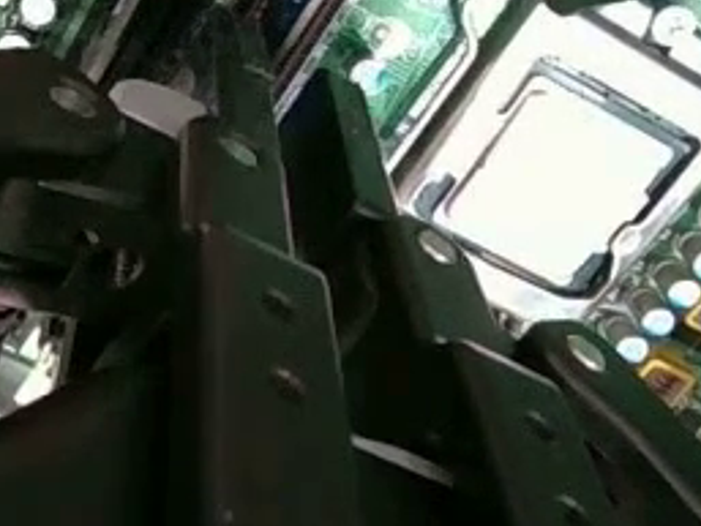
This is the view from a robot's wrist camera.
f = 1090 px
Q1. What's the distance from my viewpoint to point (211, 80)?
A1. 140 mm

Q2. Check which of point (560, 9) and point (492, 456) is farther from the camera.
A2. point (560, 9)

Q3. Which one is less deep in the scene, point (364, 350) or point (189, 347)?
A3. point (189, 347)

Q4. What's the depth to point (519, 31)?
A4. 187 mm

